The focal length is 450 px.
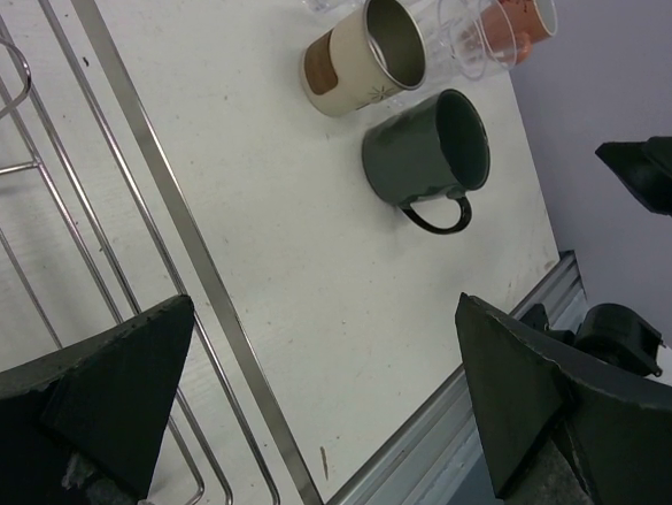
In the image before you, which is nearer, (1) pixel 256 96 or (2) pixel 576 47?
(1) pixel 256 96

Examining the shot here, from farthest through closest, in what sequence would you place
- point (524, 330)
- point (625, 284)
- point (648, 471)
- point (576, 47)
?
point (625, 284), point (576, 47), point (524, 330), point (648, 471)

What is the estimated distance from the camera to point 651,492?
0.207 feet

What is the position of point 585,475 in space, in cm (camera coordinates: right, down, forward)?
(4.5, 4.0, 7.9)

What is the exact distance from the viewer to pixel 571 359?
0.09m

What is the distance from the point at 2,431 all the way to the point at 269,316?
25.9 cm

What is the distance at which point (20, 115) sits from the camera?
23.6cm

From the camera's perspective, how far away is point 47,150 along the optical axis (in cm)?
24.2

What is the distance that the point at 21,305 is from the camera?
225 millimetres

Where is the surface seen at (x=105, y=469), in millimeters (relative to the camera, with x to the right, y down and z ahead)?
(-50, 47, 98)

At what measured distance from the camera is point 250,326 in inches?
12.39

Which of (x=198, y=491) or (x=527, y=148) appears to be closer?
(x=198, y=491)

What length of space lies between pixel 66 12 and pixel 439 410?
43.7 cm

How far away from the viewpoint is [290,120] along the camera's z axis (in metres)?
0.37

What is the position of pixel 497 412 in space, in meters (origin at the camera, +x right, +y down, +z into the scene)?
(0.042, 0.041, 0.114)

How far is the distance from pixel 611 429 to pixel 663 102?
2.497 ft

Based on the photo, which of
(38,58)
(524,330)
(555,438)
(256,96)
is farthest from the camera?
(256,96)

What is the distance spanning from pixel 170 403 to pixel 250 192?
8.58 inches

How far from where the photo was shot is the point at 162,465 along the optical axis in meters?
0.26

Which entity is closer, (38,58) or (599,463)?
(599,463)

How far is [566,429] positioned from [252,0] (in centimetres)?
37.7

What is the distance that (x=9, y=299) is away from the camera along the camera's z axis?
22.2 cm

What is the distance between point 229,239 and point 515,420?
24.4 centimetres
